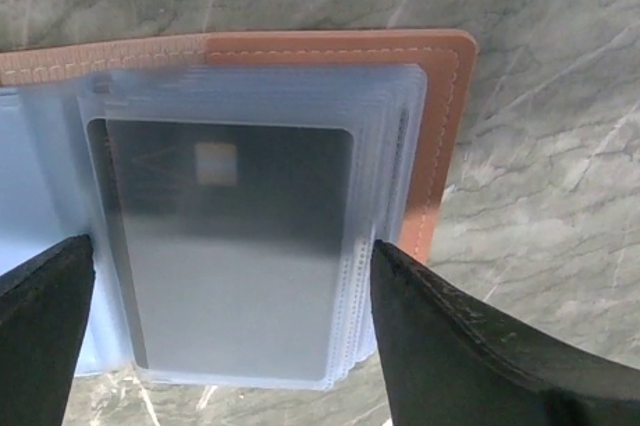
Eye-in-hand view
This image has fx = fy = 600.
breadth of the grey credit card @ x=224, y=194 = 5.3 centimetres.
